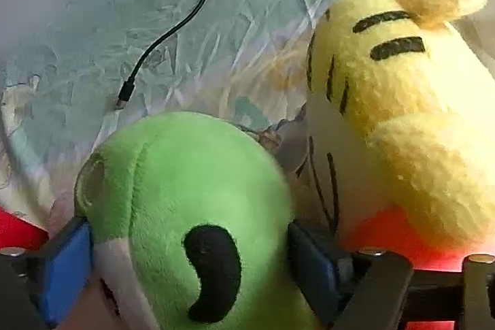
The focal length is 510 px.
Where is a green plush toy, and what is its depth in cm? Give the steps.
Position in the image: (182, 201)
Opposite edges: (96, 271), (286, 233)
Apparent span = √((286 - 96)² + (271 - 233)²) = 194 px
True span ≈ 5.1 cm
Distance = focal length × true span / apparent span = 510 × 5.1 / 194 = 13.4 cm
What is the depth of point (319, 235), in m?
0.12
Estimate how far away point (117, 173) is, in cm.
13.4
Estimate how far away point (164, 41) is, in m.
0.46
